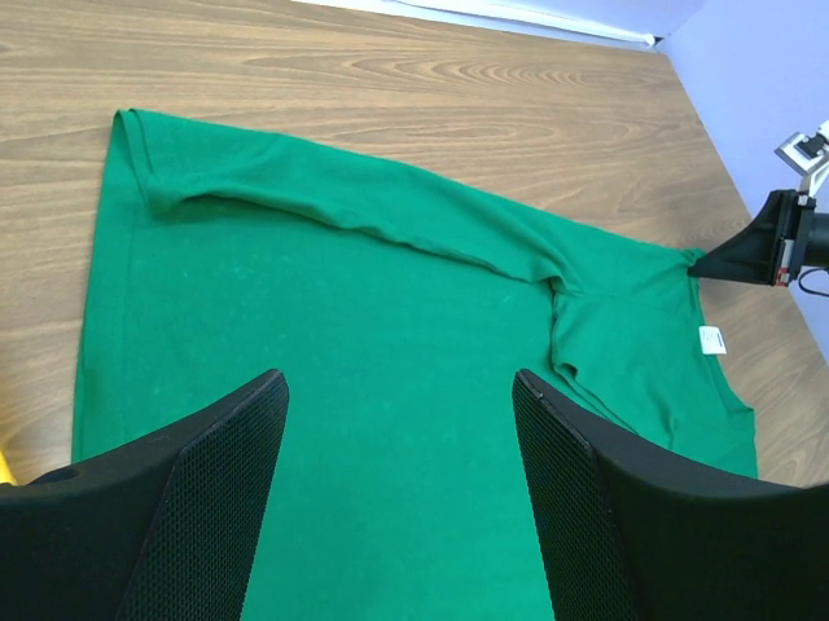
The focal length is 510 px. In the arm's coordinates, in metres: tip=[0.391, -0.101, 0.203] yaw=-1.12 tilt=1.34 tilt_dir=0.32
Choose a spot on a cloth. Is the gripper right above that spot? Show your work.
Cloth: pixel (398, 287)
Spot straight below the gripper: (259, 460)
Offset right in the picture ≈ 0.089 m
Offset up in the picture ≈ 0.136 m
Picture right, in the arm's axes = (cos(yaw), sin(yaw)) = (cos(-1.12), sin(-1.12)) = (0.436, -0.900)
Picture up, in the arm's axes = (-sin(yaw), cos(yaw)) = (0.900, 0.436)
Move = offset right × picture right + offset up × picture up = 0.089 × (0.436, -0.900) + 0.136 × (0.900, 0.436) = (0.161, -0.021) m
Target = tip + move = (0.391, -0.101) + (0.161, -0.021) = (0.552, -0.122) m
Distance to move = √(0.161² + (-0.021)²) = 0.162 m
Lined up (within 0.02 m)? 0.162 ≥ 0.02, so no
